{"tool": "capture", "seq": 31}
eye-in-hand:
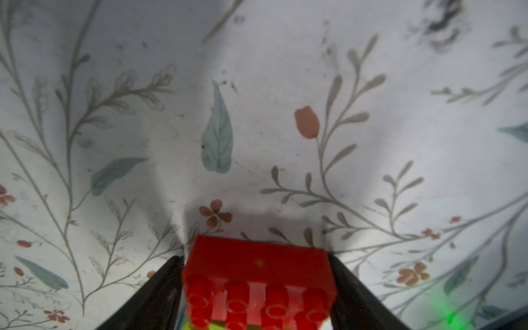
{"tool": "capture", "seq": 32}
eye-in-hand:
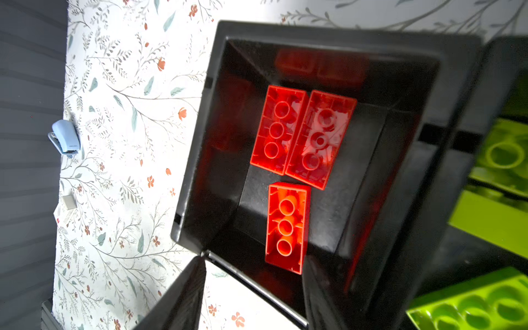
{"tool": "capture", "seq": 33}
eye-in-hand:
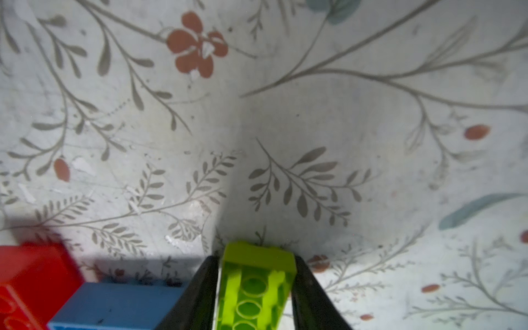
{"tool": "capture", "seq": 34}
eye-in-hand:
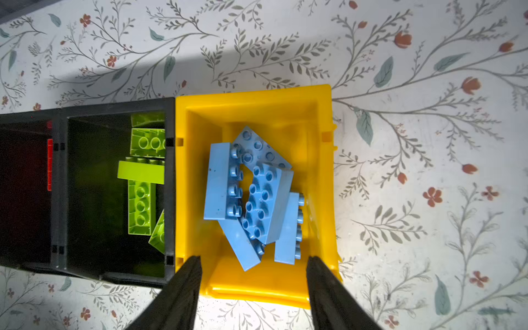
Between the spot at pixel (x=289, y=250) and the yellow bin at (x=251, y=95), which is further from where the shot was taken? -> spot at pixel (x=289, y=250)
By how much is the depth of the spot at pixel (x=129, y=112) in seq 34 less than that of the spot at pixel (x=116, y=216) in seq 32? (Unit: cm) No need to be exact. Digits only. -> 14
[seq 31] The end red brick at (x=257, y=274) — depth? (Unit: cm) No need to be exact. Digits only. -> 8
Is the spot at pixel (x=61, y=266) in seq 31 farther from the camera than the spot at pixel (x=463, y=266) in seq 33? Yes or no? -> Yes.
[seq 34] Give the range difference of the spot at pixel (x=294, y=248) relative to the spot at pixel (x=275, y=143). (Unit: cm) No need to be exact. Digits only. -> -4
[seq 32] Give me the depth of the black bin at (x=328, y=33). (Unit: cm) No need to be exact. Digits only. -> 8
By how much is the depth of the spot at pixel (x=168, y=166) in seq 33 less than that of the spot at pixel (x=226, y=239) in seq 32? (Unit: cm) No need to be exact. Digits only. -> 10
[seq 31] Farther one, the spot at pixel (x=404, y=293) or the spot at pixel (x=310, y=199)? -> spot at pixel (x=404, y=293)
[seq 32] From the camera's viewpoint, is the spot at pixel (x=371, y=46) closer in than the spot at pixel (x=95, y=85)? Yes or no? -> Yes.
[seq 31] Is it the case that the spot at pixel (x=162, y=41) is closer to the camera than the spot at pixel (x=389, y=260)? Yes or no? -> Yes.
